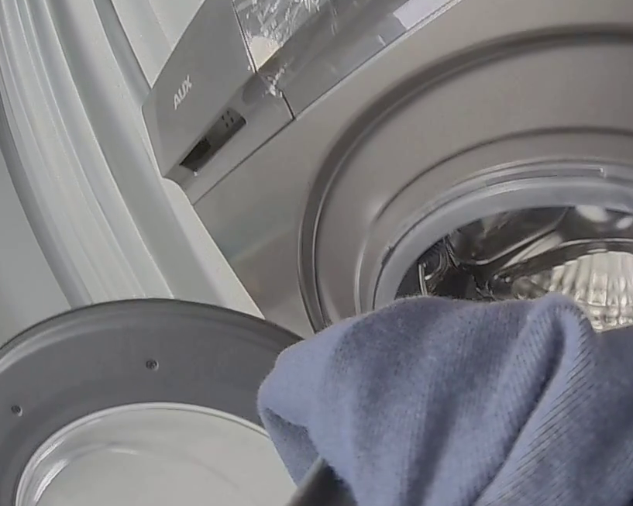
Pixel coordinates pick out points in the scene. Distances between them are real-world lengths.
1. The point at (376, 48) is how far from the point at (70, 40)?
143.5 cm.
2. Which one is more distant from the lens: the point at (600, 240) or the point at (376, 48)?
The point at (600, 240).
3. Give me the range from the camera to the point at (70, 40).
116.4 cm.
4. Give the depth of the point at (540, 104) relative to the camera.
16.6 cm.
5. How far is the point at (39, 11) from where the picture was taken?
123.2 cm.
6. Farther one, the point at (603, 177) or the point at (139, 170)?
The point at (139, 170).
